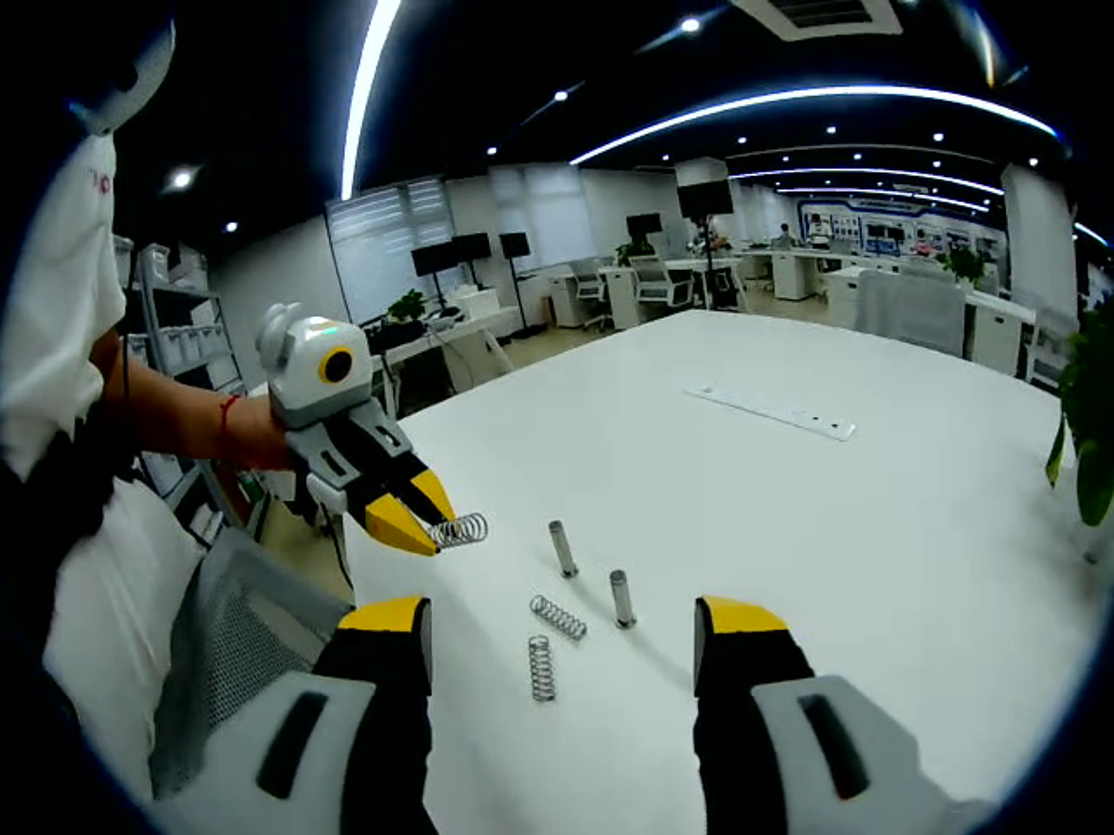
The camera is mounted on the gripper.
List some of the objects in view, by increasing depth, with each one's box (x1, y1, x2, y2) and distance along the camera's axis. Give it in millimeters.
1. metal pin: [609, 571, 637, 628]; 248 mm
2. metal pin: [548, 520, 578, 579]; 309 mm
3. white plastic strip: [684, 386, 856, 442]; 399 mm
4. green potted plant: [386, 291, 425, 324]; 2861 mm
5. white office desk: [372, 306, 519, 418]; 2878 mm
6. black monitor: [677, 181, 735, 221]; 2926 mm
7. green potted plant: [616, 237, 654, 268]; 3851 mm
8. black monitor: [411, 242, 460, 277]; 3999 mm
9. black monitor: [453, 233, 491, 261]; 4225 mm
10. black monitor: [500, 231, 531, 259]; 4507 mm
11. black monitor: [627, 214, 661, 240]; 5121 mm

